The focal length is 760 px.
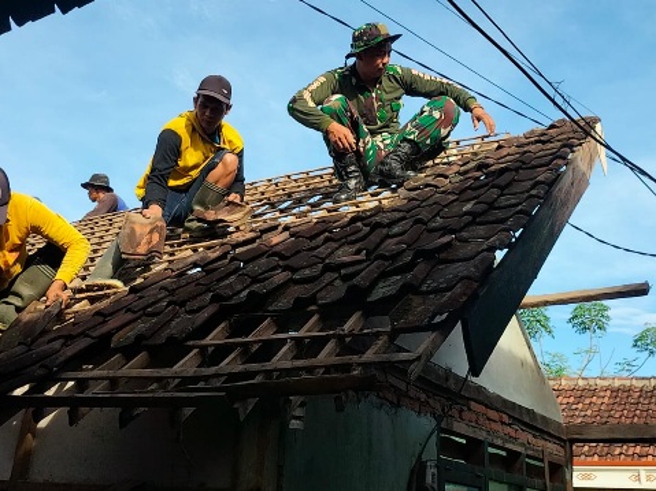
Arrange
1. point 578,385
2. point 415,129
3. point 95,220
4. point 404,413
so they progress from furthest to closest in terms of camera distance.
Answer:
point 578,385 > point 95,220 > point 415,129 > point 404,413

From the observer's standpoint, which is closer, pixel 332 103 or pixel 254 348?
pixel 254 348

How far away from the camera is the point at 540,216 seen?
4962 mm

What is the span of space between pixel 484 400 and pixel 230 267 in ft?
8.55

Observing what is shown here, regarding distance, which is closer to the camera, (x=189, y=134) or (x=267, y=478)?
(x=267, y=478)

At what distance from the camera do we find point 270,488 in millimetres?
3810

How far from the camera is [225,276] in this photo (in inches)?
185

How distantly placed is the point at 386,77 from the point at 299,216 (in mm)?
1848

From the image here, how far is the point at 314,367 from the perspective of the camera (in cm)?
319

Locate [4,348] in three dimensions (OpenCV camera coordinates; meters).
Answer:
(-1.99, 0.63, 4.57)

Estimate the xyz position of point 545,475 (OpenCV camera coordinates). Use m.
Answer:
(2.11, 2.24, 7.49)

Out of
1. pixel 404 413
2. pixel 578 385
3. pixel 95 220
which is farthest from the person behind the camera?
pixel 578 385

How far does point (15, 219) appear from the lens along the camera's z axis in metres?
4.94

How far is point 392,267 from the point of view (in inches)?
155

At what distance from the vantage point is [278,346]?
4.04 meters

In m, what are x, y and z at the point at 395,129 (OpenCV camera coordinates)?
(0.61, -1.07, 6.98)

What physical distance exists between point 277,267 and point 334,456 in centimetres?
115

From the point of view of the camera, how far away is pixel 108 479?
4297mm

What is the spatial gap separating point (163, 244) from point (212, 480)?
7.88ft

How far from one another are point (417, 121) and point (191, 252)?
2.32 meters

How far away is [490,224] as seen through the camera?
14.5ft

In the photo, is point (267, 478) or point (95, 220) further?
point (95, 220)

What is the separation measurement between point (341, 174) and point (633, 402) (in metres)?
12.3
